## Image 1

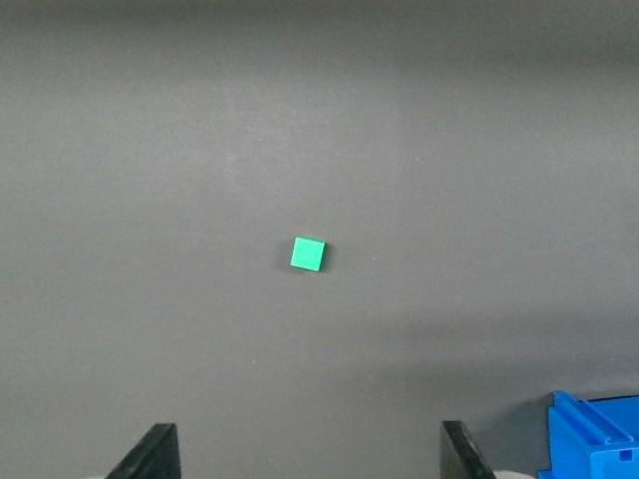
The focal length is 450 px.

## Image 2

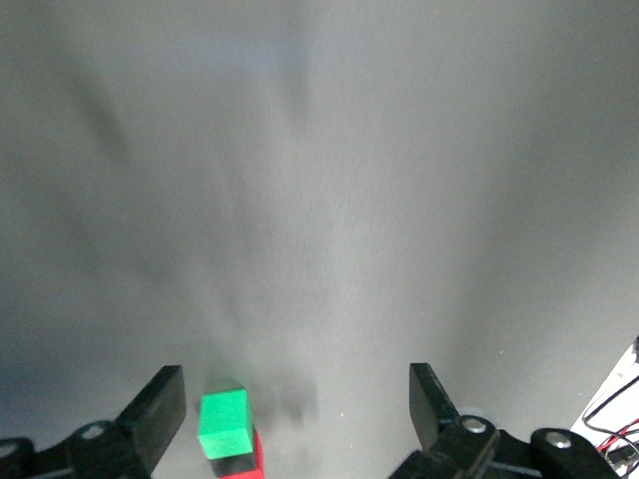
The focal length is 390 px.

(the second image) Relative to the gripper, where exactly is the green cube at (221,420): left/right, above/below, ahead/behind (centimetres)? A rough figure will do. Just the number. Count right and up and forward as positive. (-7, -8, 11)
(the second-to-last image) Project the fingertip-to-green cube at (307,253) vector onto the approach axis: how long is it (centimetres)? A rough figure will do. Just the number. 39
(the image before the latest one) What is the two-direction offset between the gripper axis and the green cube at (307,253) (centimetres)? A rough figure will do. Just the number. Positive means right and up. (-3, 6)
